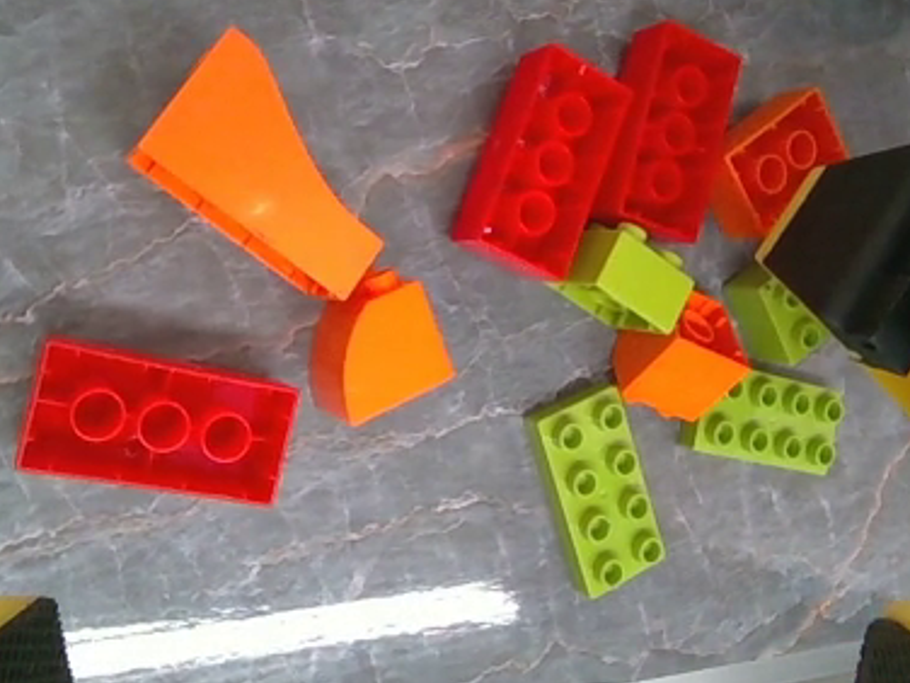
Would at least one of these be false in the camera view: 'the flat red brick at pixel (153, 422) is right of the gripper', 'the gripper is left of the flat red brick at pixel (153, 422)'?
Yes

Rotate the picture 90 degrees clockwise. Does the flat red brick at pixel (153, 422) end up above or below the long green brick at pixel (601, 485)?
Above

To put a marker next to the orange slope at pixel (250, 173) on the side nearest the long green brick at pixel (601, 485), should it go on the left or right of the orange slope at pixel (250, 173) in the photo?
Right

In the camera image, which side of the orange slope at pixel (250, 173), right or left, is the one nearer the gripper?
Right

